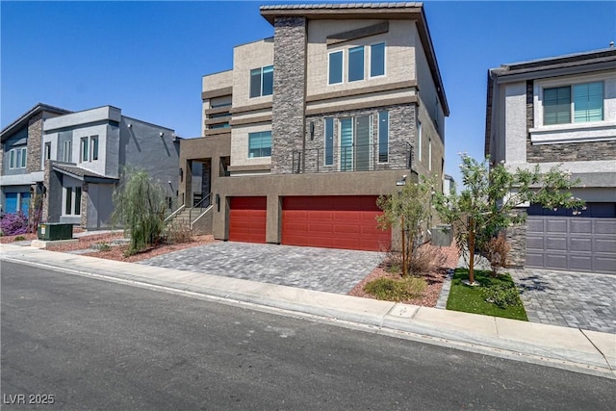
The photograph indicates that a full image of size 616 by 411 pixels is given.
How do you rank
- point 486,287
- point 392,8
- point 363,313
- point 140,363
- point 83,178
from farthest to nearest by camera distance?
point 83,178 → point 392,8 → point 486,287 → point 363,313 → point 140,363

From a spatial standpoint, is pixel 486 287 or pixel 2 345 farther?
pixel 486 287

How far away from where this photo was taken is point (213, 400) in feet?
12.9

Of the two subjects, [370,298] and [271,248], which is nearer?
[370,298]

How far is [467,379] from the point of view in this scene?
185 inches

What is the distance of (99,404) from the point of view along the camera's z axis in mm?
3773

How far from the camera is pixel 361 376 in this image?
4668 mm

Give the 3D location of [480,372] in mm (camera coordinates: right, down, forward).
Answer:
(2596, 2517, 4926)

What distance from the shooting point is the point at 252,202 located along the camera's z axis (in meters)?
18.3

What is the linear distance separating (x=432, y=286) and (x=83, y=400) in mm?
8436

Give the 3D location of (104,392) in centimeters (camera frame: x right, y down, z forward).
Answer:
(-251, 230, 404)

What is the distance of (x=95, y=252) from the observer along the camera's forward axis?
15.7 m

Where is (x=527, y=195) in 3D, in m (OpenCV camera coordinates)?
(6.04, -0.26, 9.00)

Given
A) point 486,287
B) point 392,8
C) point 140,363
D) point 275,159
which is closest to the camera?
point 140,363

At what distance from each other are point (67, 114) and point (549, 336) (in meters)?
37.7

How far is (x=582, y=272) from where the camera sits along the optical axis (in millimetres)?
11062

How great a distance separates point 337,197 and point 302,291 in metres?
7.36

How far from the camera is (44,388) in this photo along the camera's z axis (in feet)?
13.4

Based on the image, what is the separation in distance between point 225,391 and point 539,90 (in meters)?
13.6

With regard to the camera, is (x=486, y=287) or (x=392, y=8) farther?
(x=392, y=8)

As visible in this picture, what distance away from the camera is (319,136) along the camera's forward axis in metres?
17.5

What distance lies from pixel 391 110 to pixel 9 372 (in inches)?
610

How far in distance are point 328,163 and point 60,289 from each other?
1216 centimetres
